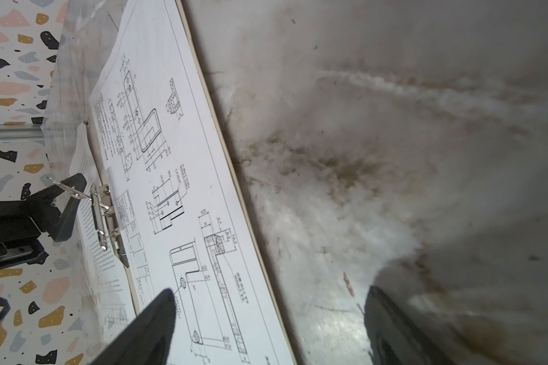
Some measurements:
Looking at the image, how far left or right of the fingertips is the drawing sheet located at (189, 243)? -> 2.4 inches to the left
Please estimate how far the drawing sheet located at (189, 243) lies ahead of the gripper tips along its pointing axis. -> 3.1 inches
